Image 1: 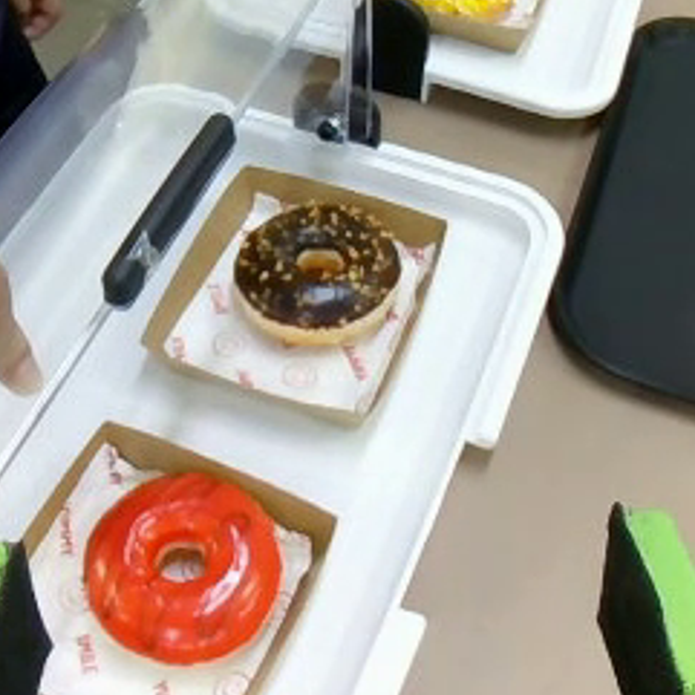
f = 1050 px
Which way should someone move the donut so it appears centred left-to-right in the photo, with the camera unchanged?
right
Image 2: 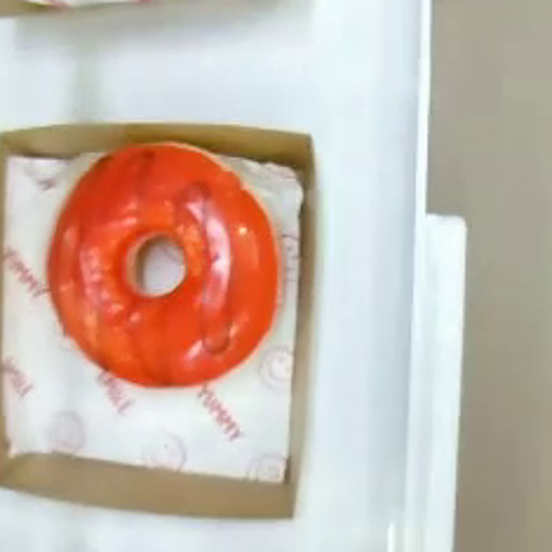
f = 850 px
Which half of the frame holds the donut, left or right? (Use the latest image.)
left
